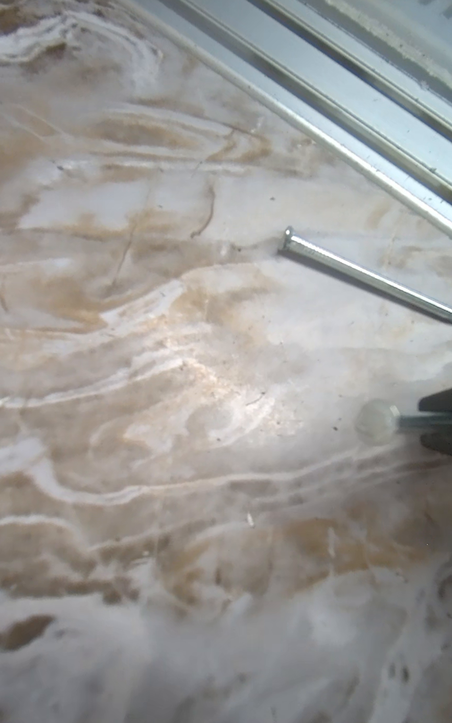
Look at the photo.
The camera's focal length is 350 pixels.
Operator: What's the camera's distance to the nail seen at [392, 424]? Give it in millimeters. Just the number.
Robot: 91
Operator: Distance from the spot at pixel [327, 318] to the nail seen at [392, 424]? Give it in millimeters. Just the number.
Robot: 34
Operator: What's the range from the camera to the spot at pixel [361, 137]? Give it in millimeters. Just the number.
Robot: 142
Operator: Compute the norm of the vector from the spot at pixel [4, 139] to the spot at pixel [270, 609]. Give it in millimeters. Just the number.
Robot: 141
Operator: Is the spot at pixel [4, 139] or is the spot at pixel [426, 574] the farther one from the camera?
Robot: spot at pixel [4, 139]
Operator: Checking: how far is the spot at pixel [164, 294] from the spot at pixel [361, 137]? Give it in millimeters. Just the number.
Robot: 97
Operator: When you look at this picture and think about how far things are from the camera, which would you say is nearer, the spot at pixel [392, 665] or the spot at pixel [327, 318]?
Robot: spot at pixel [392, 665]
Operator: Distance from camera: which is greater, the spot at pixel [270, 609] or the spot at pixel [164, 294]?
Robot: spot at pixel [164, 294]
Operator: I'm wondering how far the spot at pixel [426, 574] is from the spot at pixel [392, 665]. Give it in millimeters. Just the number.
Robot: 21
